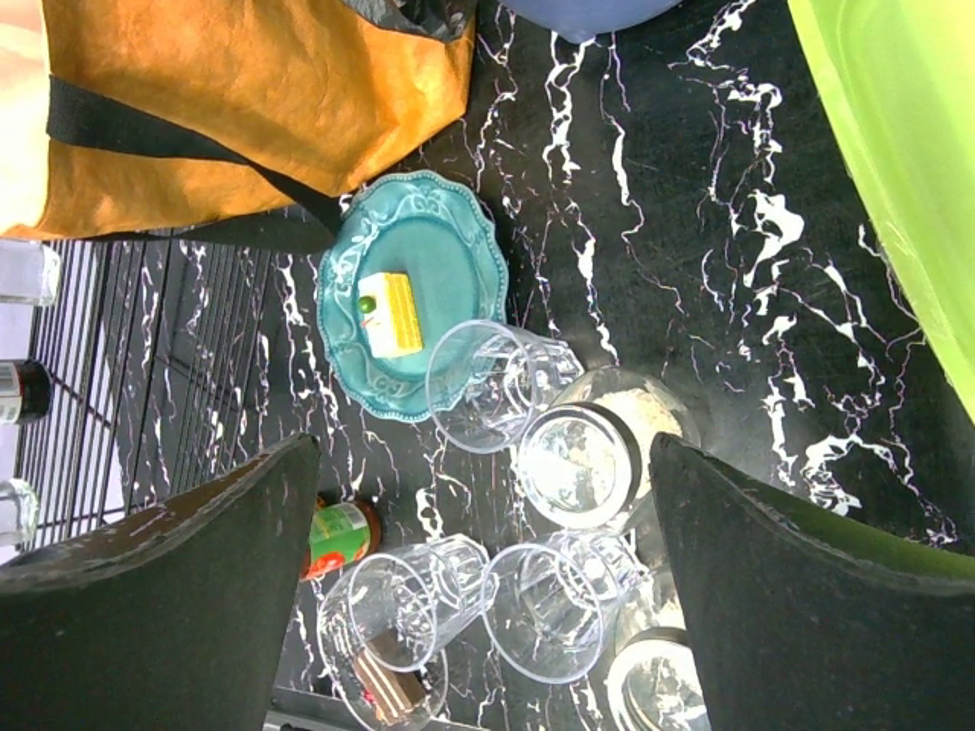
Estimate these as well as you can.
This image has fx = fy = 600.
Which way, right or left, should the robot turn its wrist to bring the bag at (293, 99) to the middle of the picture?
left
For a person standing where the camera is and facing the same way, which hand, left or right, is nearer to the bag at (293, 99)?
left
